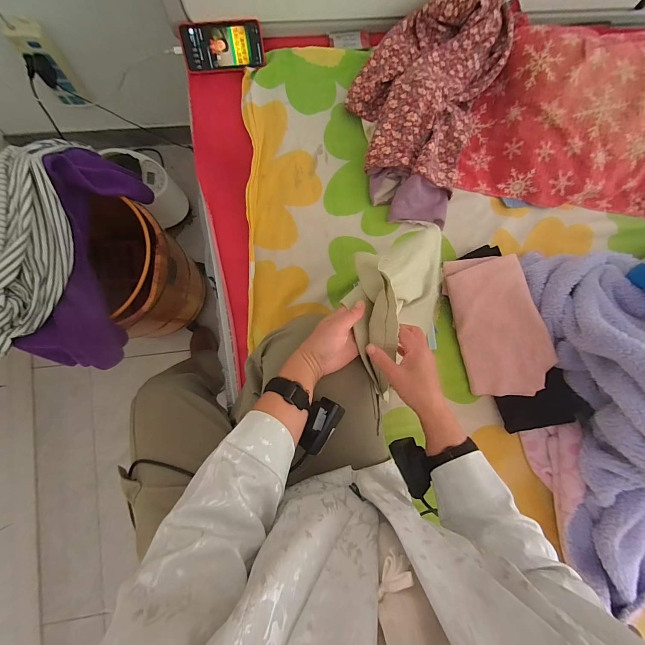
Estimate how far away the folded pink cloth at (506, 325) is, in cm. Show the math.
Opposite edges: (486, 257), (525, 396)
Real span across the view ≈ 27.5 cm
Span in the image = √((525 - 486)² + (396 - 257)²) = 144 px
Focal length ≈ 310 px
Distance from the camera = focal length × real span / span in the image = 310 × 27.5 / 144 = 59.2 cm
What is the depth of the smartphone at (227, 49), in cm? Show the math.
Opposite edges: (182, 49), (262, 41)
Real span across the view ≈ 15.7 cm
Span in the image = √((262 - 182)² + (49 - 41)²) = 80 px
Distance from the camera = focal length × real span / span in the image = 310 × 15.7 / 80 = 60.8 cm
